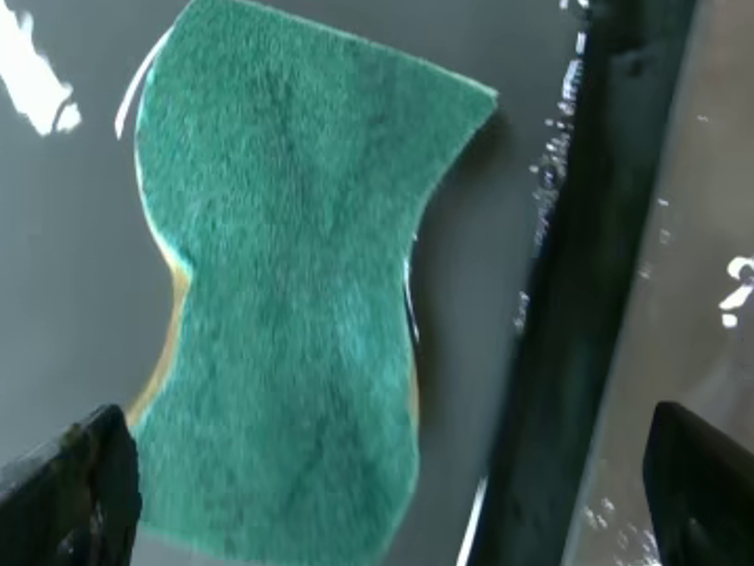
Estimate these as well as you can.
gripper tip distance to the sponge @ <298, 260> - 5 cm
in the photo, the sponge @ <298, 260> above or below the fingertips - above
